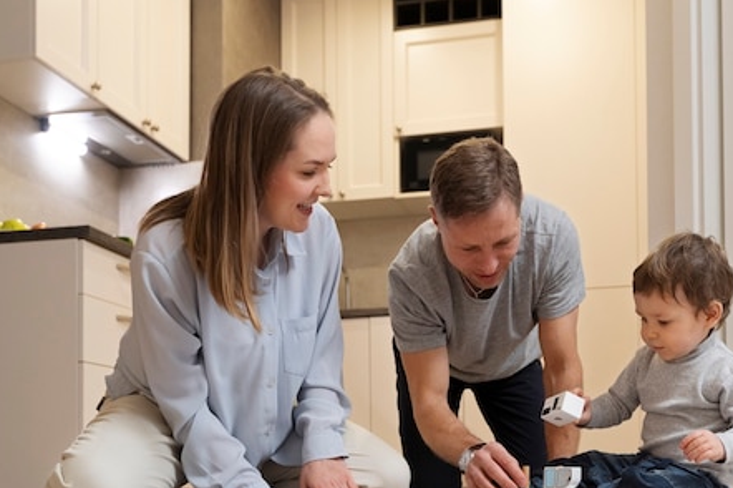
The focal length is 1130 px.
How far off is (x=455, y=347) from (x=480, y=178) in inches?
22.8

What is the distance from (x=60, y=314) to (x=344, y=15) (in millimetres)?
2559

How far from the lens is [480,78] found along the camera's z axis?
526 centimetres

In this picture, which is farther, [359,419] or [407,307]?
[359,419]

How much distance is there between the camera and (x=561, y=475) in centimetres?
193

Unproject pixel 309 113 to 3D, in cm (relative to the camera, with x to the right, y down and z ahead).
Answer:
(-10, -22, 196)

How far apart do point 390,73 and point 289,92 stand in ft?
11.4

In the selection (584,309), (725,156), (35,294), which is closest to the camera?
(725,156)

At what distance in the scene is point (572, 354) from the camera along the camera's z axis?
2.26 metres

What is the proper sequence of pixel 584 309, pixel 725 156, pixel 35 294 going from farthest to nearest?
1. pixel 584 309
2. pixel 35 294
3. pixel 725 156

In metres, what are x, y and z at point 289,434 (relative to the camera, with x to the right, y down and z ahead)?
(-0.15, 0.36, 2.16)

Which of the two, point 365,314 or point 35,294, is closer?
point 35,294

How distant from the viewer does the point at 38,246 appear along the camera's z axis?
3543mm

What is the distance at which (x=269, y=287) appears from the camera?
2.06m

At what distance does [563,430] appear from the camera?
2334mm

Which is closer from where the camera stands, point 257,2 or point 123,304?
point 123,304

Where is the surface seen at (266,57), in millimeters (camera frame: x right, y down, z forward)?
(-476, -888, 5422)

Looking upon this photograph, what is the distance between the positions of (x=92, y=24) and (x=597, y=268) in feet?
7.45

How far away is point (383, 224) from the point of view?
5.60m

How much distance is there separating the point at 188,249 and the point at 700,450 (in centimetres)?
95

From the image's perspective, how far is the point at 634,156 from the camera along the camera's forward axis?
4840 mm

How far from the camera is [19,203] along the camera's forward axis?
4.06 meters

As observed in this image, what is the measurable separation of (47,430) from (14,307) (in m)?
0.39
